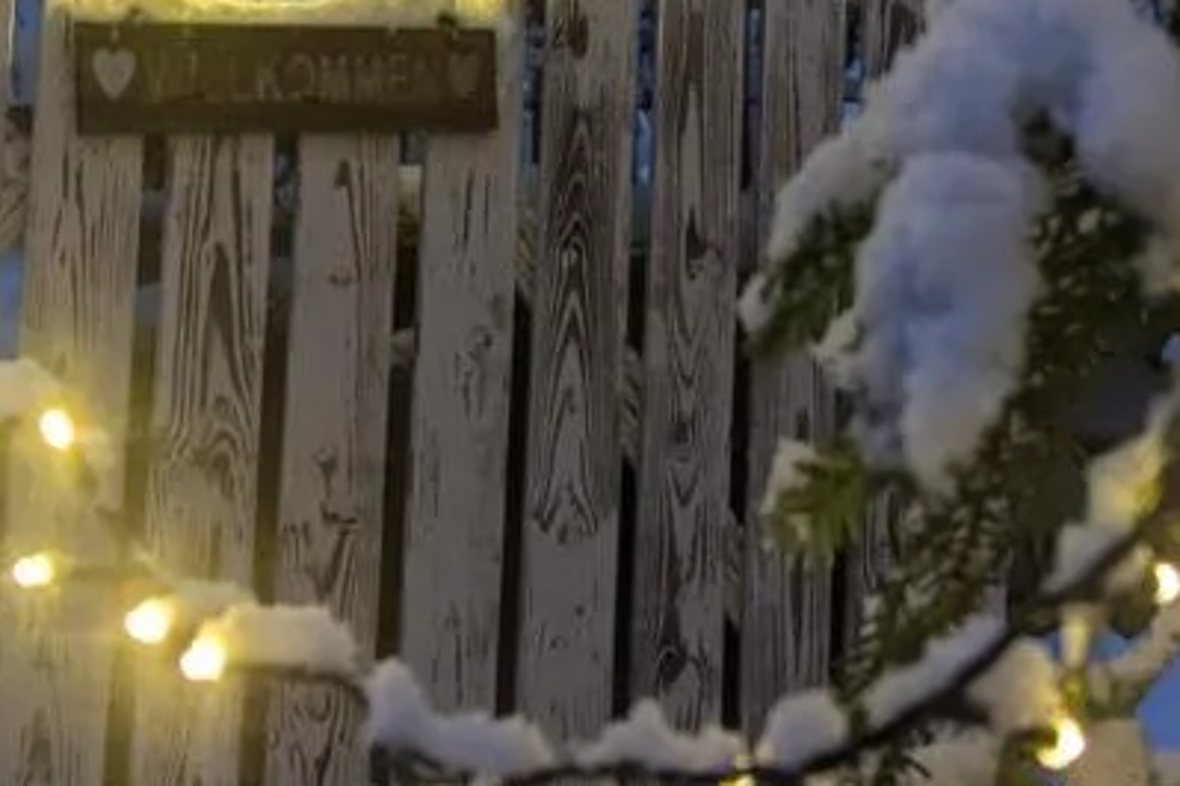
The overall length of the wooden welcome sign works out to 0.4 m.
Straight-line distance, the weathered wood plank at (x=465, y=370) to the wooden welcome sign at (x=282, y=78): 0.3 m.
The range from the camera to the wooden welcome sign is 2.8 m.
